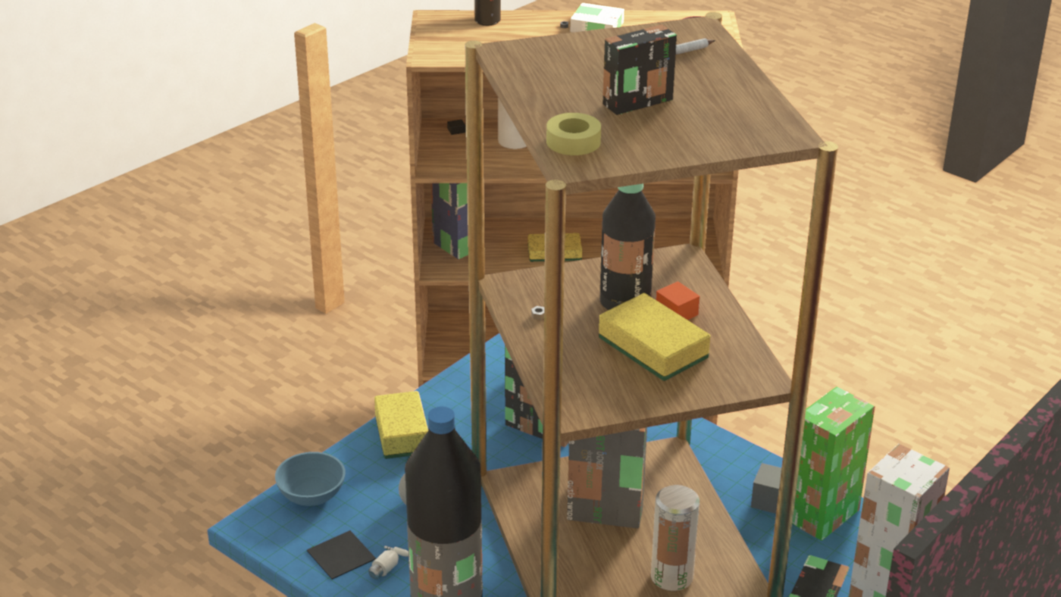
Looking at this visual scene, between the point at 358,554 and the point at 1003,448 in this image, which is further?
the point at 358,554

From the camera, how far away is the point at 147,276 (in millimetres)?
4435

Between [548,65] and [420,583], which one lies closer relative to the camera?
[548,65]

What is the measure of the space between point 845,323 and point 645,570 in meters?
2.226

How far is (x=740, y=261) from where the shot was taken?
4.511 meters

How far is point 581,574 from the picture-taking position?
2159mm

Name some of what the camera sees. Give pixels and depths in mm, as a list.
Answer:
- sponge (654, 336): 1980 mm
- box (639, 69): 1807 mm

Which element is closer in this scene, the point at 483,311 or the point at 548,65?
the point at 548,65

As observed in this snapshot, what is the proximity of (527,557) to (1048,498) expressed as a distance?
731mm

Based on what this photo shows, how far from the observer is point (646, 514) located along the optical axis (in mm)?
2254

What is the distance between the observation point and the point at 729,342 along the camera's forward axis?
2030mm

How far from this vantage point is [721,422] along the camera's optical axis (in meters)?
3.952

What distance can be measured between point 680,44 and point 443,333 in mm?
1924

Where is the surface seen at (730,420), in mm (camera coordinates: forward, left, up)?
(3959, -461, -280)

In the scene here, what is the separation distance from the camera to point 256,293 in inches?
172.24

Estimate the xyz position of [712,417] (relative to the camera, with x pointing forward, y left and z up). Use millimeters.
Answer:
(3753, -396, -259)

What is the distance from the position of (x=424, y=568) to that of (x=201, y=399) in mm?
2087

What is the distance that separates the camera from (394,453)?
7.743 ft
